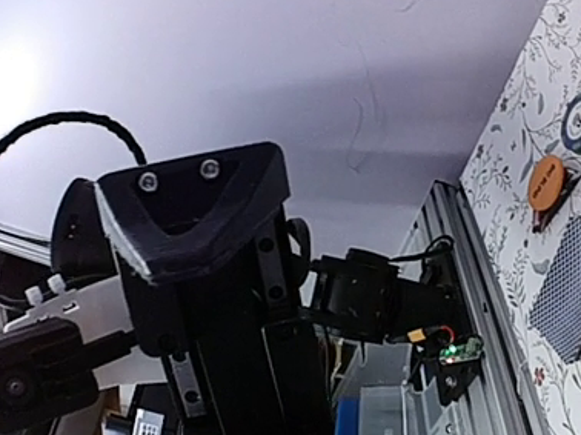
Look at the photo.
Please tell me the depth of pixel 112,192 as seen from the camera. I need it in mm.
164 millimetres
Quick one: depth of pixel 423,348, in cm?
55.4 centimetres
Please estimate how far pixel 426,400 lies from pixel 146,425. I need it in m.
3.454 metres
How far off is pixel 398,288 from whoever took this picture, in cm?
51.4 centimetres
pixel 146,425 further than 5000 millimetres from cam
No
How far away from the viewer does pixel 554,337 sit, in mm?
317 millimetres
